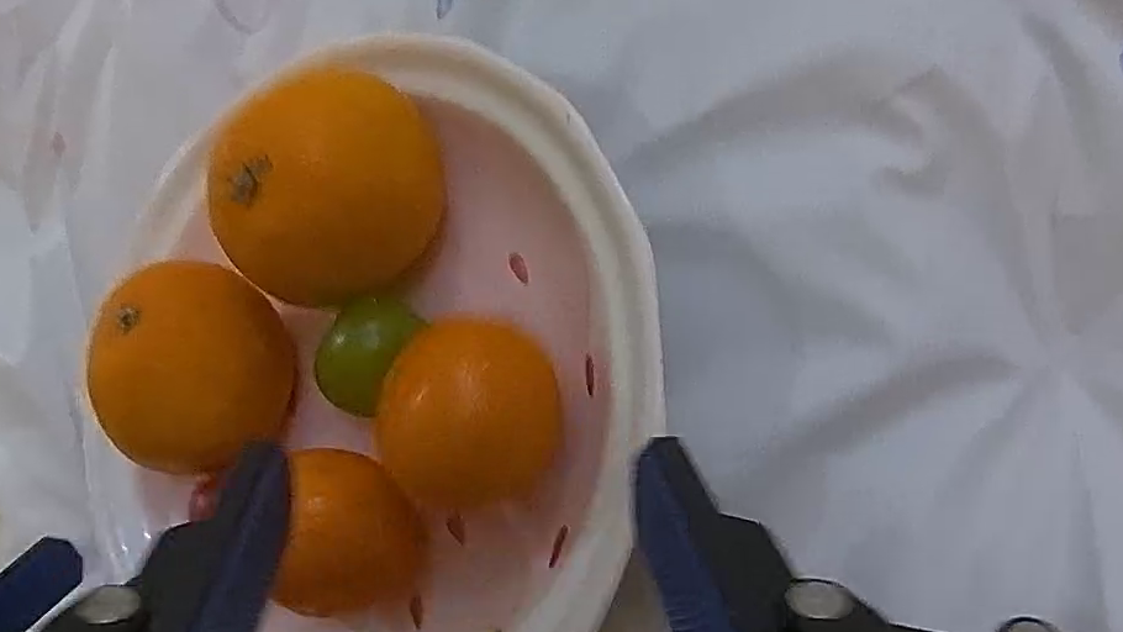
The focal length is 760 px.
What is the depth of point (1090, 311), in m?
0.107
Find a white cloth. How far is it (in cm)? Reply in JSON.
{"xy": [1037, 124], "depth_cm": 11.8}
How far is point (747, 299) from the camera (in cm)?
14.7
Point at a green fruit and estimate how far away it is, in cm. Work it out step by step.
Pixel: (365, 336)
Edge pixels: (332, 403), (392, 298)
Span in the image = √((392 − 332)² + (403 − 298)²) = 121 px
Physical span ≈ 3.1 cm
Distance = focal length × physical span / span in the image = 760 × 3.1 / 121 = 19.5 cm
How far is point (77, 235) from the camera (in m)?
0.285
